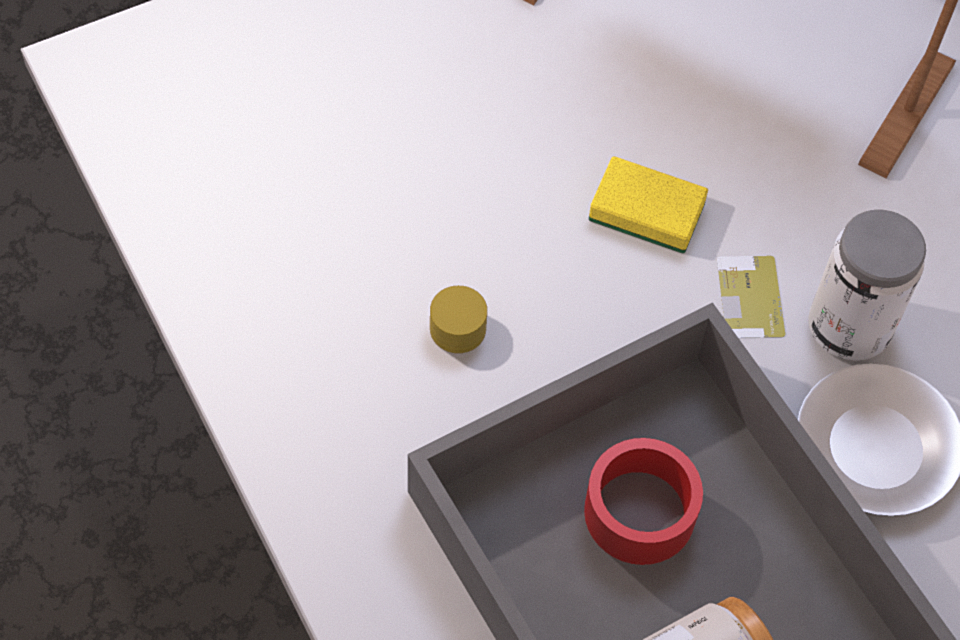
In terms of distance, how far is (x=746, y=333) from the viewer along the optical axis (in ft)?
5.390

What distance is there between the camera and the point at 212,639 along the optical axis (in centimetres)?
241.6

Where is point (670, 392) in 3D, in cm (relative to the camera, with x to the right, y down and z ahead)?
(16.8, 6.4, 160.8)

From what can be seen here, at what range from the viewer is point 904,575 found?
145.2 cm

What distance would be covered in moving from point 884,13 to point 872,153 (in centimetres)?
18.4

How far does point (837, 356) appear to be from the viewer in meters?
1.628

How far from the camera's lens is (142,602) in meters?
2.438

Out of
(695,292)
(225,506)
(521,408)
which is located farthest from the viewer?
(225,506)

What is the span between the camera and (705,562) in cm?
153.0

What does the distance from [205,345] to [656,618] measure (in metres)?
0.465

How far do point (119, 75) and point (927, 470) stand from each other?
845 millimetres

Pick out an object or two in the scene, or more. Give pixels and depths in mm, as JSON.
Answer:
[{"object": "cylinder", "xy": [458, 319], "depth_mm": 1602}, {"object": "jar", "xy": [867, 284], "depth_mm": 1526}]

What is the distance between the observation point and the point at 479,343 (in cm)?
162.6

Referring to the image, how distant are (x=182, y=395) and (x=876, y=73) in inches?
47.00

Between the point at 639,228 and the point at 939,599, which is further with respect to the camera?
the point at 639,228

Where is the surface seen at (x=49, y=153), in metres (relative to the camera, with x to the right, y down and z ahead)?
(-0.660, -0.255, 2.792)

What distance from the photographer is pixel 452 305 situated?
1.609 metres

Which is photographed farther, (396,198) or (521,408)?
(396,198)
